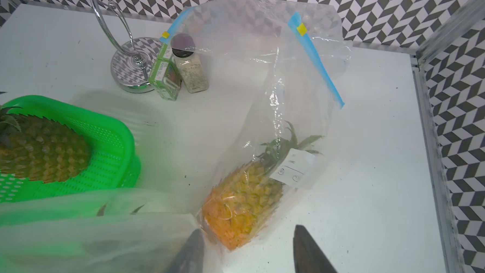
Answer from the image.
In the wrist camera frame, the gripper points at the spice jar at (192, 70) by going up.
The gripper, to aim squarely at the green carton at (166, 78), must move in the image up.
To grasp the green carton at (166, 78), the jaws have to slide left.
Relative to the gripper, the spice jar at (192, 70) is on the left.
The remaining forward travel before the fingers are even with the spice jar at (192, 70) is three hundred twenty-three millimetres.
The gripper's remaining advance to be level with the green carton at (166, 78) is three hundred seventeen millimetres.
